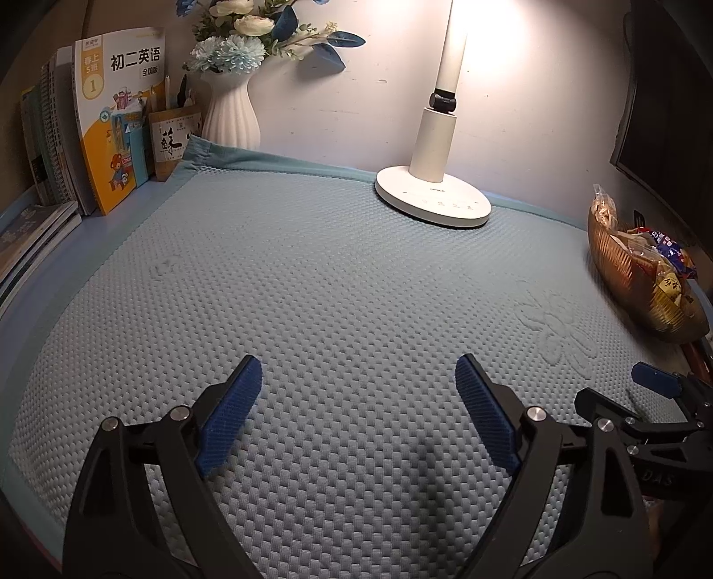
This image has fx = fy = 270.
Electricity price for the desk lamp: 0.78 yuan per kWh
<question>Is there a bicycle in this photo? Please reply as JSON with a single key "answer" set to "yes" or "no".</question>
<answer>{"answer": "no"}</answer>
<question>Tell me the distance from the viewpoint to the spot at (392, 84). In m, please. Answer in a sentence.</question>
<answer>The depth at the spot at (392, 84) is 0.330 m.</answer>
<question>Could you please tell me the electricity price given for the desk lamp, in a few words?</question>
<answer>0.78 yuan per kWh</answer>
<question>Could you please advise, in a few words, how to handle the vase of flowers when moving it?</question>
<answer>Gently, keeping it upright.</answer>
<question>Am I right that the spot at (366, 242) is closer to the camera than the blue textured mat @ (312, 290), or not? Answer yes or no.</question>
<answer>No.</answer>
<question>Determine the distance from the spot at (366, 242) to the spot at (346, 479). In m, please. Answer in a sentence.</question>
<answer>The real-world distance between the spot at (366, 242) and the spot at (346, 479) is approximately 0.192 m.</answer>
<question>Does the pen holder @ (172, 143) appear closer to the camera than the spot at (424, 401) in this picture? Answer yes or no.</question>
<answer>No.</answer>
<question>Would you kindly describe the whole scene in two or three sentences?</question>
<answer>A surface covered with a pale blue textured mat fills most of the view, with dark gripper parts with blue pads in the foreground. Along the back and left are books, a container of pens, a white vase of flowers and a white lamp. On the right are a basket of packaged items and part of a dark screen-like panel.</answer>
